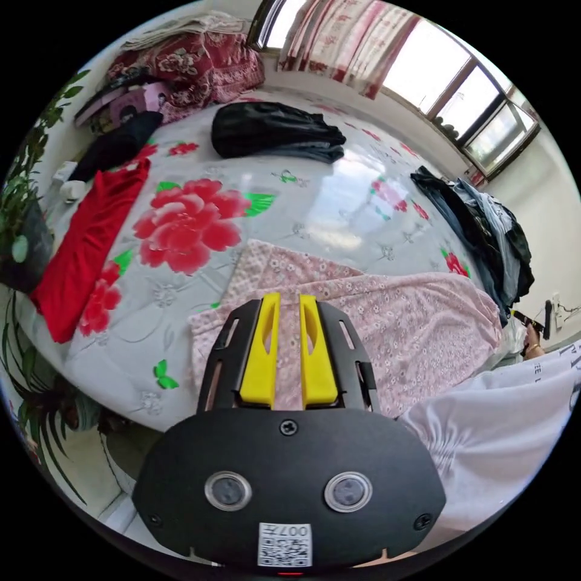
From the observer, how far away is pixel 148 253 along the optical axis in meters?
0.202

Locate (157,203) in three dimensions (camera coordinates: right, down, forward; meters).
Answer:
(-0.246, -0.168, 0.226)

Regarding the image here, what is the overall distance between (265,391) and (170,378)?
182 mm

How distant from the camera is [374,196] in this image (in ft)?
1.285

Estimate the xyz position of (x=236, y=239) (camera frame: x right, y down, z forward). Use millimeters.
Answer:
(-83, -85, 243)

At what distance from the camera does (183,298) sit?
0.199 metres

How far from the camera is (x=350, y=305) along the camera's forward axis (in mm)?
252

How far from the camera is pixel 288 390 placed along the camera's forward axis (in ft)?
0.635

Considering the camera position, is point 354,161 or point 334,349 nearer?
point 334,349

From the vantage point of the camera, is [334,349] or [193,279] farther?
[193,279]

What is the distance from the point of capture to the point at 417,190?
0.536 m

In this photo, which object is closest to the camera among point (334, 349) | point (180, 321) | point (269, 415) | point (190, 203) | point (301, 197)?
point (269, 415)

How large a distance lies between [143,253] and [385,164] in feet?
2.853

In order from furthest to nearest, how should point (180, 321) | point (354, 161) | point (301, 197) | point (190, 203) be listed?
1. point (354, 161)
2. point (301, 197)
3. point (190, 203)
4. point (180, 321)

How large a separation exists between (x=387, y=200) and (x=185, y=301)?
0.547m

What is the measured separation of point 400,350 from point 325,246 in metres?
0.222

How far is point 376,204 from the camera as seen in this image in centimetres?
37.8

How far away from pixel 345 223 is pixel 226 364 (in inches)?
13.04

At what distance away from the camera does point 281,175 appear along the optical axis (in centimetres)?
32.0

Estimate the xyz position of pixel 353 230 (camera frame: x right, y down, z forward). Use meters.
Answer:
(0.125, -0.131, 0.316)

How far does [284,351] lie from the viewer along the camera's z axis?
0.683 feet

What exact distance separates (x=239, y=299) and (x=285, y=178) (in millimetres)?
284

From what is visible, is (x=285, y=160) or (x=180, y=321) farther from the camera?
(x=285, y=160)
